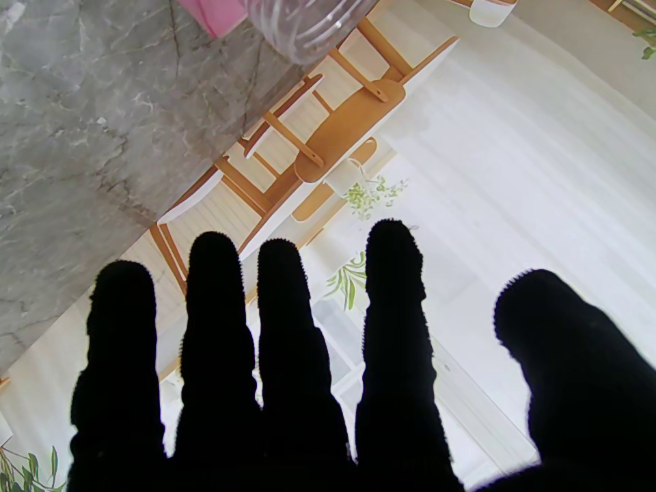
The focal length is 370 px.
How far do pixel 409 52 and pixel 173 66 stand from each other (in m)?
0.332

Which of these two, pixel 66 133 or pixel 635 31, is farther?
pixel 635 31

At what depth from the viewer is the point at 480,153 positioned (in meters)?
0.462

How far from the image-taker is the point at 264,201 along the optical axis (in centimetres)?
52.2

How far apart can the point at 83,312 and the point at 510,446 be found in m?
0.596

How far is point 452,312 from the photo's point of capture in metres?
0.449

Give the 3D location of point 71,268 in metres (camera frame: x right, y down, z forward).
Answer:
(-0.314, 0.027, 0.445)

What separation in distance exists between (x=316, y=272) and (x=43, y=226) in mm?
298

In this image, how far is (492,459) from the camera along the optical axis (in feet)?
1.395

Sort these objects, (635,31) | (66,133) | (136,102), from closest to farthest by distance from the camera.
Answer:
(66,133), (136,102), (635,31)

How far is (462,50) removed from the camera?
0.485 meters

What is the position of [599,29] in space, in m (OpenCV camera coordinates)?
(0.324, -0.258, 0.451)

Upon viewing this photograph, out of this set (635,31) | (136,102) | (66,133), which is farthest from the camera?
(635,31)

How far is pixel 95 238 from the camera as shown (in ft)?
1.409

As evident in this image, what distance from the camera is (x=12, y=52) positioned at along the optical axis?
184 mm

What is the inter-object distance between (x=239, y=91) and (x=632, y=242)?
468 millimetres

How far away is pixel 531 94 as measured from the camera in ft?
1.504

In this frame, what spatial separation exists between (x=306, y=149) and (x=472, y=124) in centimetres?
21.4

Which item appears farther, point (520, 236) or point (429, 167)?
point (429, 167)

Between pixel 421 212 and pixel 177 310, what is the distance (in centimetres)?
36.3

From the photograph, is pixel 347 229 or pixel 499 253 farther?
pixel 347 229

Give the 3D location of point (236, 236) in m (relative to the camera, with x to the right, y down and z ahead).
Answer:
(-0.130, -0.014, 0.529)

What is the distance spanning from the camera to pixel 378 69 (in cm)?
50.7
